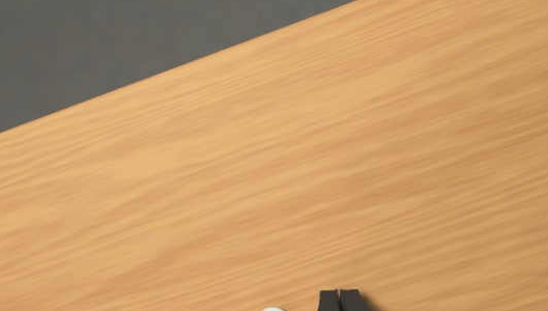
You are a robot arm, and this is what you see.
From the viewpoint of this photo, the spot at pixel (123, 176) is 202 millimeters away.
Along the camera's viewing axis, the spot at pixel (424, 134) is 177 millimeters out.
From the viewpoint of this photo, the spot at pixel (252, 122) is 193 millimeters away.
Of the two, the spot at pixel (182, 264) and the spot at pixel (37, 87), the farther is the spot at pixel (37, 87).
The camera's distance to the spot at pixel (81, 123) comes out to 209 millimeters.
